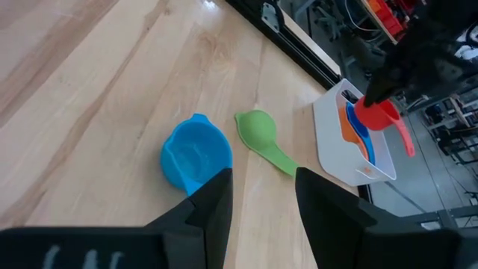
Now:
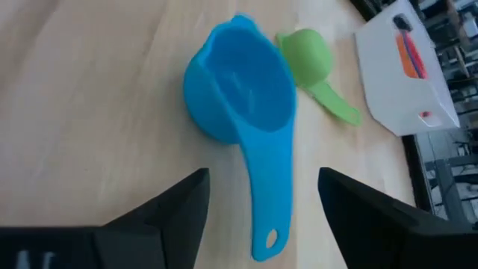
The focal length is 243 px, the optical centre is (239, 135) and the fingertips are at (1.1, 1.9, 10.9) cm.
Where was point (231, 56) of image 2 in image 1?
[193, 136]
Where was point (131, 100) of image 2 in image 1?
[128, 167]
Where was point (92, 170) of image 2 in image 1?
[101, 208]
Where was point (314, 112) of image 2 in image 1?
[266, 168]
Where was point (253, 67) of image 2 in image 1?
[208, 143]
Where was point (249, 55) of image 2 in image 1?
[205, 136]
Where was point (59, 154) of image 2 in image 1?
[85, 199]
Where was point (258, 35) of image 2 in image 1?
[210, 124]
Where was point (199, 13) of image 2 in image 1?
[177, 108]
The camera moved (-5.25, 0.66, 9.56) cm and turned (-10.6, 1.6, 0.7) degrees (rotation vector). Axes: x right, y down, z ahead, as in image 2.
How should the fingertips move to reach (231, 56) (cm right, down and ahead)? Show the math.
In image 1: (193, 136)
Lens distortion: small
With the camera's turn undone = (193, 136) rotated by (10.6, -1.6, -0.7) degrees = (185, 91)
Disparity in x = 185 − 231 = -46 px
Pixels from centre = 185 − 239 = -54 px
Depth = (focal length × move right − pixels from centre × move ahead) ÷ disparity = (243 × (-5.25) − (-54) × 9.56) ÷ (-46) = (-1275.75 − (-516.24)) ÷ (-46) = -759.51 ÷ (-46) = 16.5 cm
Right of the camera = (x − centre x) × depth ÷ focal length = (231 − 239) × 16.5 ÷ 243 = -0.5 cm
Down from the camera = (y − centre y) × depth ÷ focal length = (56 − 135) × 16.5 ÷ 243 = -5.4 cm
From the fingertips = (right, down, depth) − fingertips = (-0.5, -5.4, 16.5) − (1.1, 1.9, 10.9) = (-1.6, -7.3, 5.6) cm
Between the fingers? no
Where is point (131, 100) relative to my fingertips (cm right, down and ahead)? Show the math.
In image 1: (128, 167)
Lens distortion: small
With the camera's turn undone = (128, 167) rotated by (10.6, -1.6, -0.7) degrees = (121, 123)
Disparity in y = 123 − 100 = 23 px
Pixels from centre = 123 − 135 = -12 px
Depth = (focal length × move down − pixels from centre × move ahead) ÷ disparity = (243 × 0.66 − (-12) × 9.56) ÷ 23 = (160.38 − (-114.72)) ÷ 23 = 275.1 ÷ 23 = 12.0 cm
Right of the camera = (x − centre x) × depth ÷ focal length = (131 − 239) × 12.0 ÷ 243 = -5.3 cm
Down from the camera = (y − centre y) × depth ÷ focal length = (100 − 135) × 12.0 ÷ 243 = -1.7 cm
From the fingertips = (right, down, depth) − fingertips = (-5.3, -1.7, 12.0) − (1.1, 1.9, 10.9) = (-6.4, -3.6, 1.1) cm
Between the fingers? no
